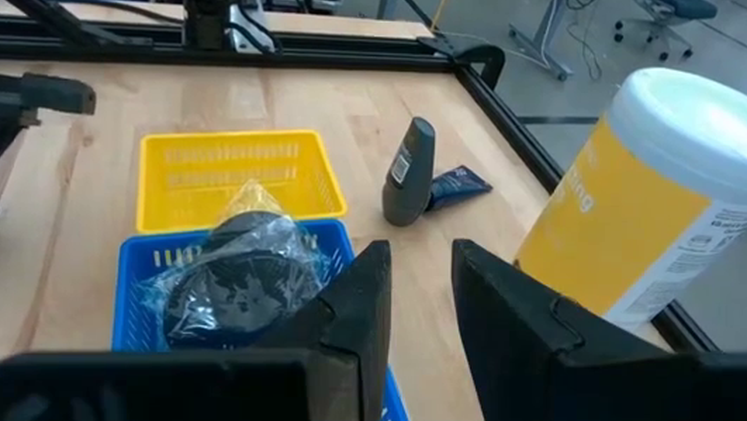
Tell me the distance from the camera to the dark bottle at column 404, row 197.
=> 41.2 cm
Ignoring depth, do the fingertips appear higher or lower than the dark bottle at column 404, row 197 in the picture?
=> lower
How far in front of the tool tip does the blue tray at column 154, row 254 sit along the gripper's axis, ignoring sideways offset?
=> 17.3 cm
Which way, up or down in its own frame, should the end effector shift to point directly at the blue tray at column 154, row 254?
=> down
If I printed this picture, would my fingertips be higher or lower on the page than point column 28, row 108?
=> lower
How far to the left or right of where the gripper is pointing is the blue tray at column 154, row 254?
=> 16.0 cm left
